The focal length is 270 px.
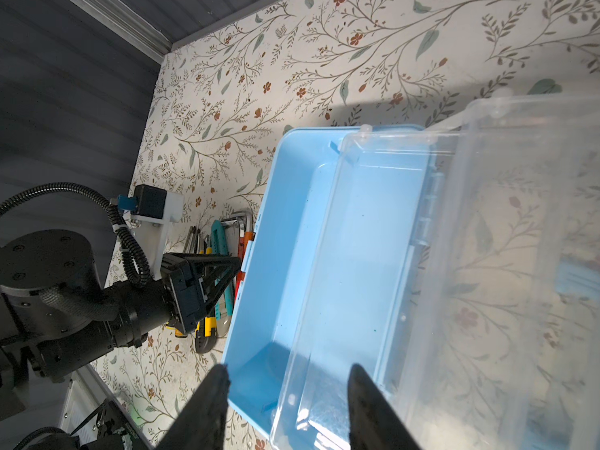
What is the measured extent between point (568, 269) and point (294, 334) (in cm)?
24.7

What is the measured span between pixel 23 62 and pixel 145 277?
1.849ft

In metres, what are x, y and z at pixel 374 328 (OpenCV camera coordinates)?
(0.071, 0.095, 0.271)

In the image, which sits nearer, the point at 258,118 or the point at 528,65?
the point at 528,65

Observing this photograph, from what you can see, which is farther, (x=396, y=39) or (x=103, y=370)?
(x=103, y=370)

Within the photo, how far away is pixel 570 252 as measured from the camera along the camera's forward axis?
208mm

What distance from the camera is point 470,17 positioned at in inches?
10.90

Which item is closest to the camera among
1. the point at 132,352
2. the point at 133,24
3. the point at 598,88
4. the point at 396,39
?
the point at 598,88

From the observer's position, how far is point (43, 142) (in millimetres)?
536

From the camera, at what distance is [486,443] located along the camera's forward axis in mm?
212

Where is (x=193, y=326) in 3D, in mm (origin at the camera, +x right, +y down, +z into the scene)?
(-113, 100, 282)

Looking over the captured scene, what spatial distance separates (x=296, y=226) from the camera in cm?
33.2

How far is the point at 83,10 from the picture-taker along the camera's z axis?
56.2cm

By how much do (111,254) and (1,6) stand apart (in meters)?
0.489

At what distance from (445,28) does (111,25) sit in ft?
2.293

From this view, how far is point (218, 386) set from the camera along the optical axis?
8.1 centimetres

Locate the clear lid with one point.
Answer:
(522, 239)

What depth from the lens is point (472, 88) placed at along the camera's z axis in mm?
265
